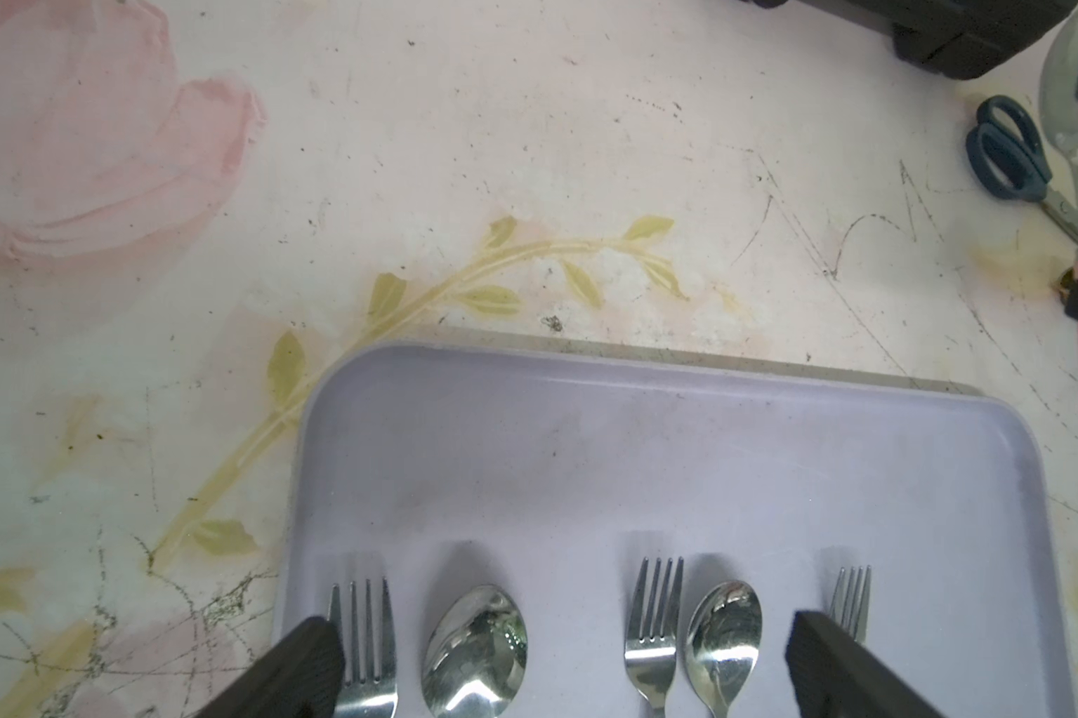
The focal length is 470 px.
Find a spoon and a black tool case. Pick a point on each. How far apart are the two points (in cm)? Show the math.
Spoon: pixel (477, 646), depth ≈ 16.5 cm
Black tool case: pixel (963, 14), depth ≈ 26.8 cm
Difference in the image plane ≈ 38.1 cm
Depth difference = 26.8 − 16.5 = 10.3 cm
Straight-line distance = √(difference in the image plane² + depth difference²) = √(38.1² + 10.3²) = 39.5 cm
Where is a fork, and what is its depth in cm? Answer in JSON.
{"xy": [650, 632], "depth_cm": 20.3}
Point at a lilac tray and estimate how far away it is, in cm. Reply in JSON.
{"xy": [519, 470], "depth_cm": 20.0}
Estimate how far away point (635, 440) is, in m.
0.22
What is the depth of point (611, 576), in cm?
20.3
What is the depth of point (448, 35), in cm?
22.7
